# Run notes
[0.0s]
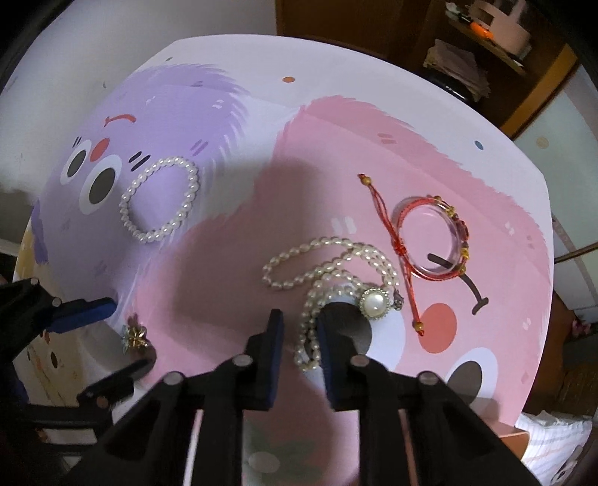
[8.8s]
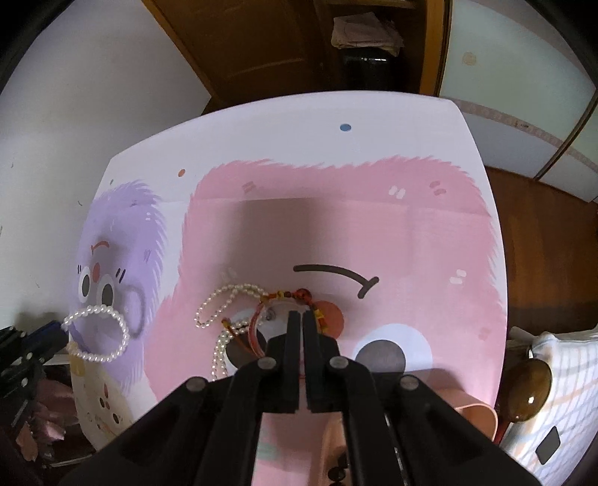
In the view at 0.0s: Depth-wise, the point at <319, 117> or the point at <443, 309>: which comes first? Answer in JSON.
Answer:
{"result": "point at <443, 309>"}
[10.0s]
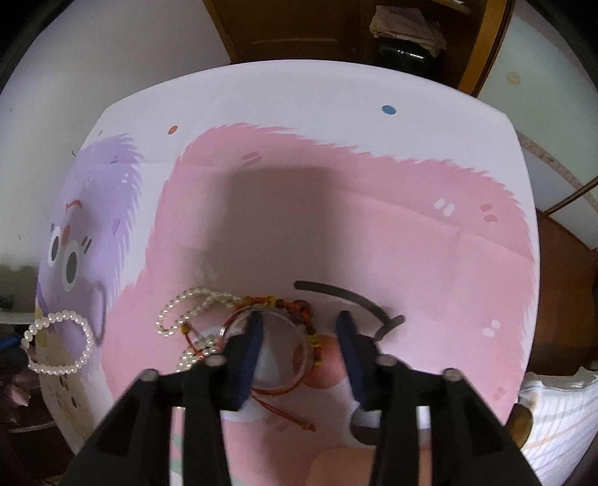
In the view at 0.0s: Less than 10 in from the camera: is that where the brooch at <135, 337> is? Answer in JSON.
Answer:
{"result": true}
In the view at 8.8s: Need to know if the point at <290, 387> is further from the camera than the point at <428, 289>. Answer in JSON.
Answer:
{"result": false}
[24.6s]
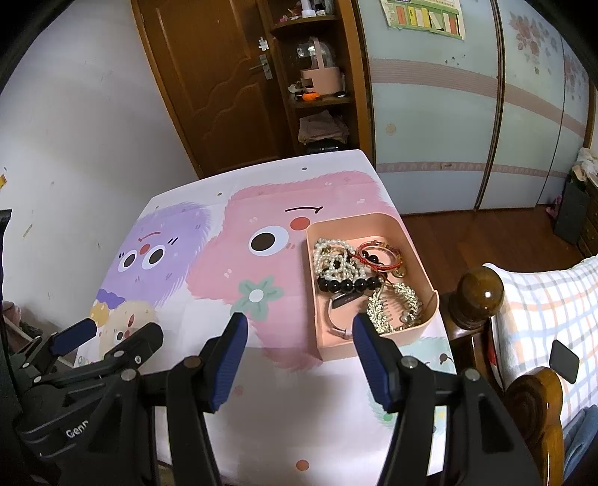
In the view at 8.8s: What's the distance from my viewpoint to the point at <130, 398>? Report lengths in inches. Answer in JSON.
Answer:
{"result_in": 7.8}
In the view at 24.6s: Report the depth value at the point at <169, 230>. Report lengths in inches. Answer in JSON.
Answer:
{"result_in": 18.5}
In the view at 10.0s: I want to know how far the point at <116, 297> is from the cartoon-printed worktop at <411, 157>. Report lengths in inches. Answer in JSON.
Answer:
{"result_in": 10.8}
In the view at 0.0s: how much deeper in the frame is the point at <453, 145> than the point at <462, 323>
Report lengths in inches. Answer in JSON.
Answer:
{"result_in": 1.4}
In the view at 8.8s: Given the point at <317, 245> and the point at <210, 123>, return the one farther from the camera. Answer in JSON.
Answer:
{"result": "point at <210, 123>"}
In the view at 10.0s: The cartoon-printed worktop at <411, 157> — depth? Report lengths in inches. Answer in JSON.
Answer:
{"result_in": 5.7}
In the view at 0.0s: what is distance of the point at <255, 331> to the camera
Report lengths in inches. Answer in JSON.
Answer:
{"result_in": 5.0}
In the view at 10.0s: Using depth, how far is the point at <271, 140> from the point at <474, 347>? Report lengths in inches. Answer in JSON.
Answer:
{"result_in": 8.4}
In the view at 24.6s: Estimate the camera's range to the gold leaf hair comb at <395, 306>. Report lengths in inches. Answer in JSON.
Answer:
{"result_in": 10.1}
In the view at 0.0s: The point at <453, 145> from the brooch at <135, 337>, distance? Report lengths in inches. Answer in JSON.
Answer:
{"result_in": 12.3}
